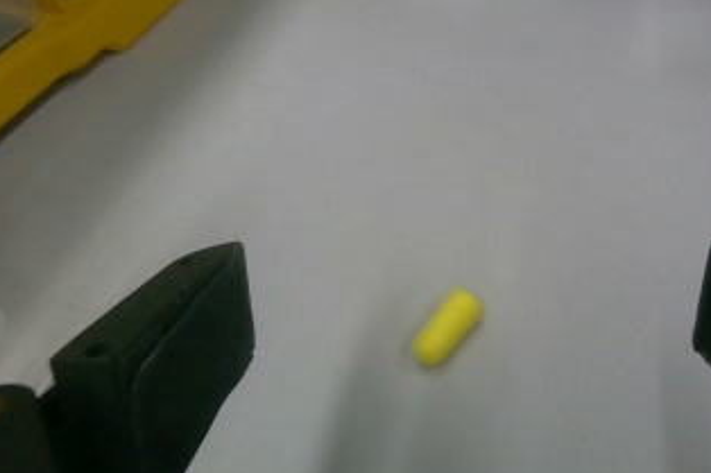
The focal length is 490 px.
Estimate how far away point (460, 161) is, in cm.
20.2
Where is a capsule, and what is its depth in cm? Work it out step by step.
Pixel: (447, 329)
Opposite edges: (418, 364), (472, 297)
Size in the image = √((472 - 418)² + (364 - 297)²) = 86 px
True size ≈ 2.6 cm
Depth = focal length · true size / size in the image = 490 · 2.6 / 86 = 14.8 cm
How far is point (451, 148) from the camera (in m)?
0.206
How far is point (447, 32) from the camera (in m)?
0.253
